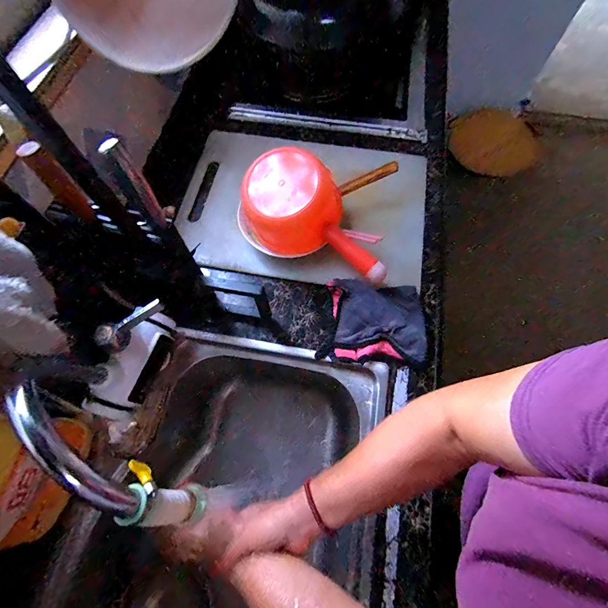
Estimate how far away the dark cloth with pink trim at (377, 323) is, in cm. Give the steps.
Edges: (332, 340), (428, 340)
Physical span ≈ 16.5 cm
Apparent span = 428 - 332 = 96 px
Focal length ≈ 320 px
Distance from the camera = focal length * physical span / apparent span = 320 * 16.5 / 96 = 55.0 cm
